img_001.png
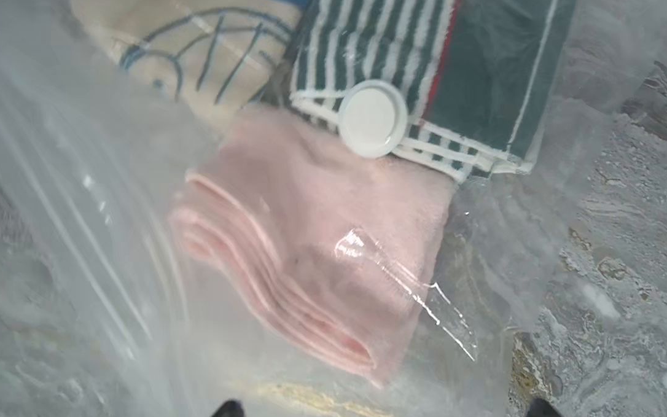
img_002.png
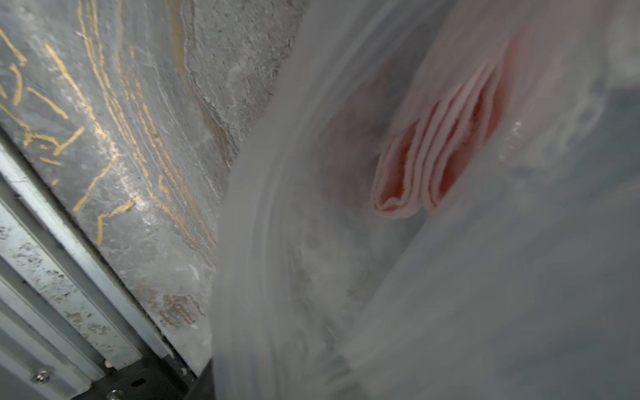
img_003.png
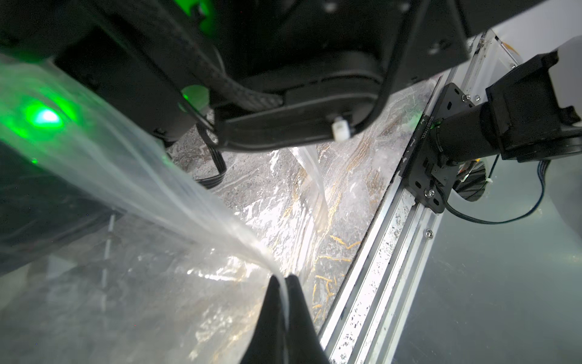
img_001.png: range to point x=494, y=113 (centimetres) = 33.4
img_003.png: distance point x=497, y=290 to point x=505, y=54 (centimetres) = 42.0
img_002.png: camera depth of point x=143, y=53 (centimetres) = 13.1
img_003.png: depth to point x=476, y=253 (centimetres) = 28.9
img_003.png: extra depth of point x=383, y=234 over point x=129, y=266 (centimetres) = 8.1
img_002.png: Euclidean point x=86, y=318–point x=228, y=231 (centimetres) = 10.8
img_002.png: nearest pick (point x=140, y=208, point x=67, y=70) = point x=67, y=70
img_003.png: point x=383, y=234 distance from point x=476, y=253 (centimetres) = 16.0
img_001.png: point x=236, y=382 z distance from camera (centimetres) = 36.5
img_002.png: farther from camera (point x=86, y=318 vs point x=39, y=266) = point x=86, y=318
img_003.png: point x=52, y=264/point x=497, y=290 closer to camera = point x=52, y=264
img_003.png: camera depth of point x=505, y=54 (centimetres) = 40.5
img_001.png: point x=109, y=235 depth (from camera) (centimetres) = 39.8
